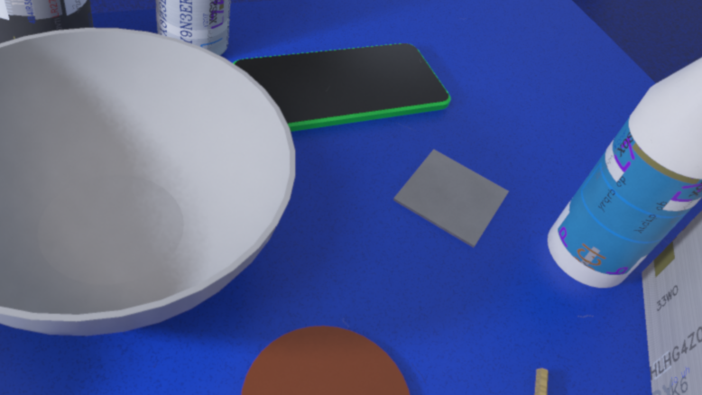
The phone @ column 348, row 84 — depth? No need to be exact.
It's roughly 48cm from the lens.
Please estimate how far the bowl @ column 103, row 179 lies from pixel column 230, row 270. No need to be exact.
Somewhere around 15cm.
What's the extra depth of pixel column 399, row 18 beyond the bowl @ column 103, row 179? No need to be exact.
18cm, approximately.
Given 100cm, is the tile @ column 452, row 197 nearer the camera than that?
yep
Which of pixel column 305, row 386 and pixel column 90, row 158 is at the greater distance from the camera?
Pixel column 90, row 158, it's more distant.
